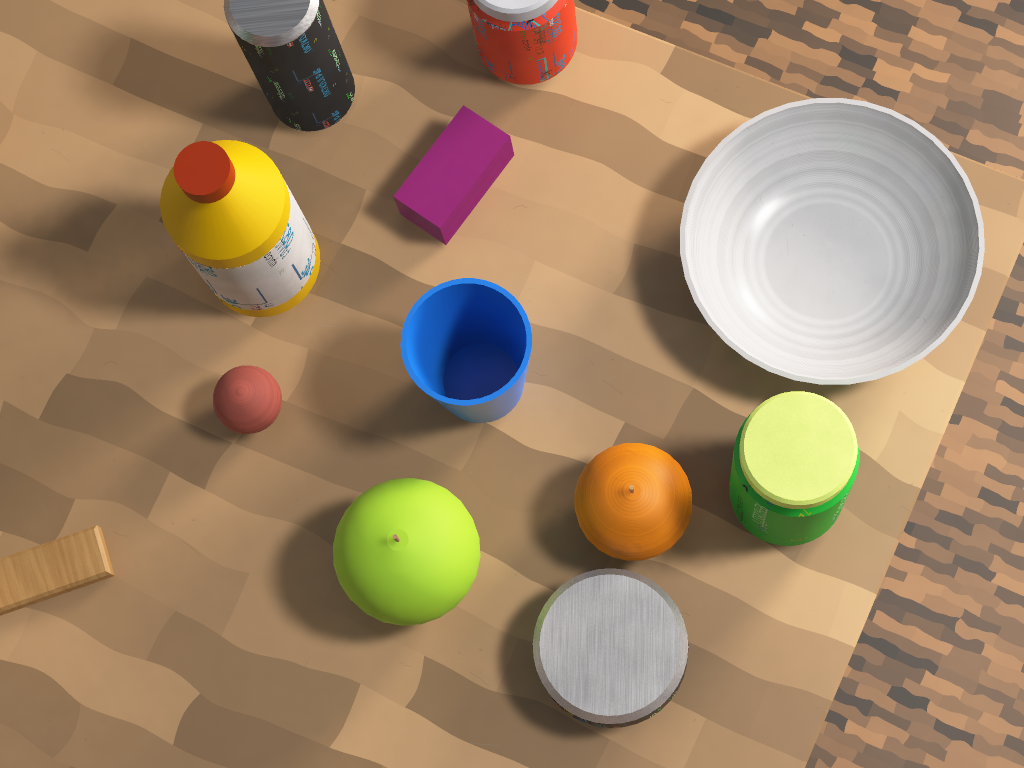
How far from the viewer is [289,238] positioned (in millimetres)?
1104

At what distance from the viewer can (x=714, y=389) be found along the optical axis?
1.147 meters

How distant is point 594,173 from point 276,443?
248mm

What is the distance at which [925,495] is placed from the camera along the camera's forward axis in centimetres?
203.3

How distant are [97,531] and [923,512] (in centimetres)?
110.4

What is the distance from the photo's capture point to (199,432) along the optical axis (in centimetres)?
116.6

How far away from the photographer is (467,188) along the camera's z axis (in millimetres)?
1156

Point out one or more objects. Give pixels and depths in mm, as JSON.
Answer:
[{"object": "bottle", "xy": [240, 227], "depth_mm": 1062}, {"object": "jar", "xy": [793, 468], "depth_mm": 1014}]

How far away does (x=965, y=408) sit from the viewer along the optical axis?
2052 mm

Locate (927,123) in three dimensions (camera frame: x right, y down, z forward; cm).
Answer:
(44.6, -28.0, 213.2)

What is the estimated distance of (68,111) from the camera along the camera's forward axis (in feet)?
4.013

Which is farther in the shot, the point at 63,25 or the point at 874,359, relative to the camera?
the point at 63,25

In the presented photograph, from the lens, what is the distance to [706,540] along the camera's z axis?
1126mm

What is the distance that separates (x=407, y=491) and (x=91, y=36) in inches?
14.79

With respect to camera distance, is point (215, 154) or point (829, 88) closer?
point (215, 154)

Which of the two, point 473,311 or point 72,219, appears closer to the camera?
point 473,311

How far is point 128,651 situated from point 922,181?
53.0 centimetres

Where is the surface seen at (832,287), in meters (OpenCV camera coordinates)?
(0.186, -0.056, 1.153)
